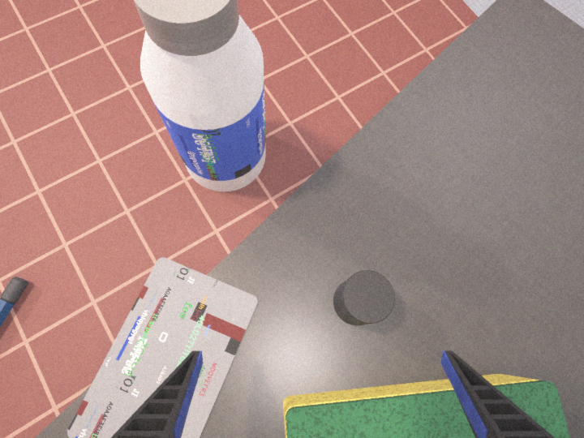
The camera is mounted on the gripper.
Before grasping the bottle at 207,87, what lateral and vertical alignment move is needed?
left: 3.9 centimeters, then up: 8.9 centimeters
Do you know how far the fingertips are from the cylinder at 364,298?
3.8 centimeters
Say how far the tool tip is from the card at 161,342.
8.4 centimeters
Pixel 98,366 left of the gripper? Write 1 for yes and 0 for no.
1
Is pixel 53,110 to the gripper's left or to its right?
left
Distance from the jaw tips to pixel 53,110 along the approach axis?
11.3 centimeters
